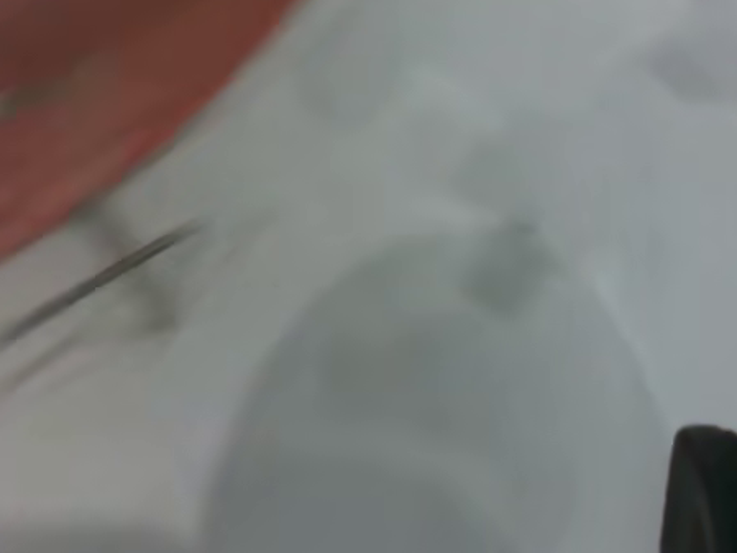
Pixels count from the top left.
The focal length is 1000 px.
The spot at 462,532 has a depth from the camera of 26 cm.
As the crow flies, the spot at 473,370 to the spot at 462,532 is 4 cm.
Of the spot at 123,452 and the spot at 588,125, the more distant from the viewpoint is the spot at 588,125.
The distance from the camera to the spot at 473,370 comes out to 27 cm.
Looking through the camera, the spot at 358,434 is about 25 cm away.
